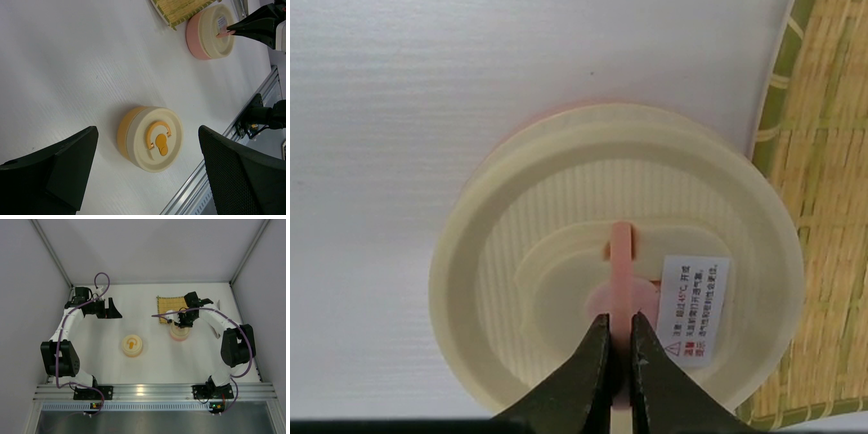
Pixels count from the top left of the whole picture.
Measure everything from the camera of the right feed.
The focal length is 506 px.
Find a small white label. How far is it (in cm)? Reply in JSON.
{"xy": [692, 293], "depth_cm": 15.9}
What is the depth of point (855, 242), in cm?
22.9
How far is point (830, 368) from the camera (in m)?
0.252
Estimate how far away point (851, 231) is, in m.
0.226
